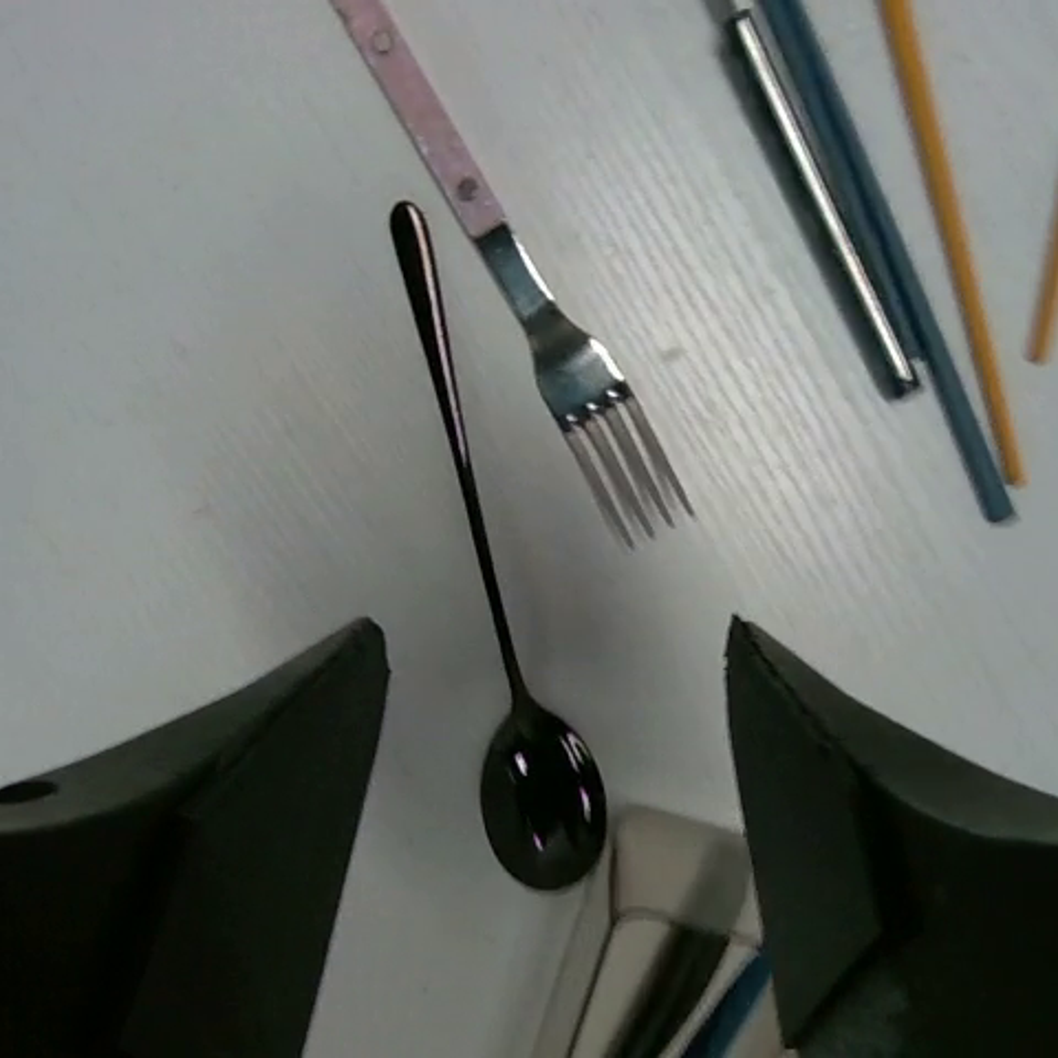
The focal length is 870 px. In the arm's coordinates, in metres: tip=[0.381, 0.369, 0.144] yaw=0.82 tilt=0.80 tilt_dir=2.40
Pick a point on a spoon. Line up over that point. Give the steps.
Spoon: at (538, 792)
Going straight down, the gripper lands at: (575, 560)
Offset right in the image ≈ -0.010 m
Offset up in the image ≈ -0.070 m
Image right, in the arm's axes = (cos(yaw), sin(yaw)) = (cos(0.82), sin(0.82)) = (0.682, 0.731)
Image up, in the arm's axes = (-sin(yaw), cos(yaw)) = (-0.731, 0.682)
Move = offset right × image right + offset up × image up = -0.010 × (0.682, 0.731) + (-0.070) × (-0.731, 0.682) = (0.044, -0.055) m
Goal = tip + move = (0.381, 0.369) + (0.044, -0.055) = (0.425, 0.314) m
Distance to move = √(0.044² + (-0.055)²) = 0.070 m
Lined up before moving (within 0.02 m)? 0.070 ≥ 0.02, so no
